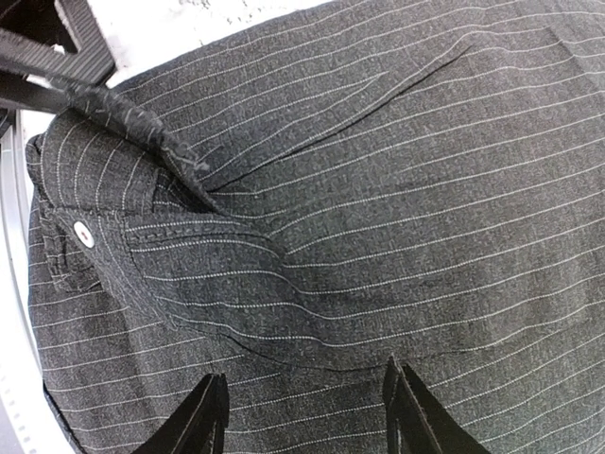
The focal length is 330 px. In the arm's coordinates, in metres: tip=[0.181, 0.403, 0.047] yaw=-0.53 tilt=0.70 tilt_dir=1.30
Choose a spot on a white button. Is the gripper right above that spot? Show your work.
White button: pixel (82, 232)
Going straight down, the gripper lands at: (312, 369)
Error right in the picture ≈ -0.080 m
Error up in the picture ≈ 0.051 m
Picture right, in the arm's axes = (cos(yaw), sin(yaw)) = (cos(-0.53), sin(-0.53)) = (0.863, -0.506)
Picture up, in the arm's axes = (-sin(yaw), cos(yaw)) = (0.506, 0.863)
Move = error right * picture right + error up * picture up = -0.080 * (0.863, -0.506) + 0.051 * (0.506, 0.863) = (-0.043, 0.084) m
Goal = tip + move = (0.181, 0.403) + (-0.043, 0.084) = (0.138, 0.487) m
Distance to move = sqrt((-0.043)^2 + 0.084^2) = 0.094 m
Lined up (within 0.02 m)? 0.094 >= 0.02, so no
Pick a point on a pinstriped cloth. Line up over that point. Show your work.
Pinstriped cloth: pixel (352, 183)
Going straight down, the gripper lands at: (312, 369)
Error right in the picture ≈ 0.017 m
Error up in the picture ≈ 0.075 m
Picture right, in the arm's axes = (cos(yaw), sin(yaw)) = (cos(-0.53), sin(-0.53)) = (0.863, -0.506)
Picture up, in the arm's axes = (-sin(yaw), cos(yaw)) = (0.506, 0.863)
Move = error right * picture right + error up * picture up = 0.017 * (0.863, -0.506) + 0.075 * (0.506, 0.863) = (0.053, 0.056) m
Goal = tip + move = (0.181, 0.403) + (0.053, 0.056) = (0.234, 0.459) m
Distance to move = sqrt(0.053^2 + 0.056^2) = 0.077 m
Lined up to begin with (within 0.02 m)? 0.077 >= 0.02, so no
